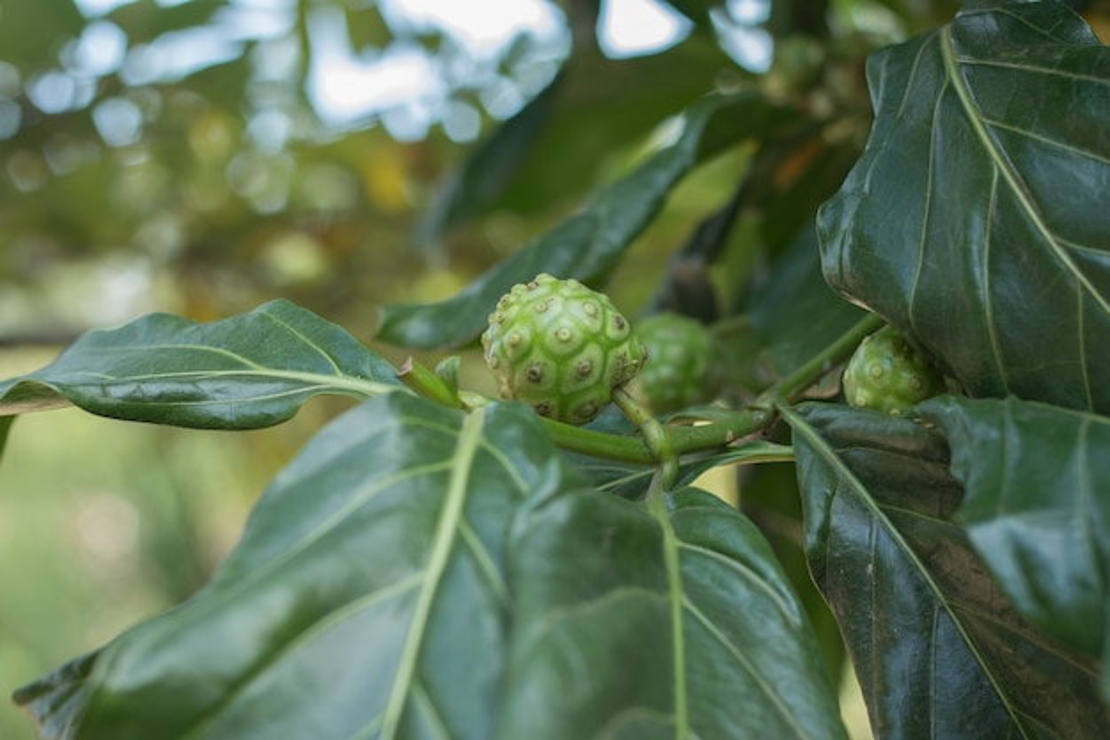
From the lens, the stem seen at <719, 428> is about 49.1 centimeters away.
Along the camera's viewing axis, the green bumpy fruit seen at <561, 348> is 48.4 centimeters out.
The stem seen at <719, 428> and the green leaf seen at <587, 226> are 15.0 centimeters apart.
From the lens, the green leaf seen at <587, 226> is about 62.2 centimeters away.
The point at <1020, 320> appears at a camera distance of 46.2 centimeters.
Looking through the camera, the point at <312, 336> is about 50.2 centimeters away.
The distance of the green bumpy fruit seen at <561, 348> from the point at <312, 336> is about 7.2 centimeters.
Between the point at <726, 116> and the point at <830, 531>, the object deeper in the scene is the point at <726, 116>.
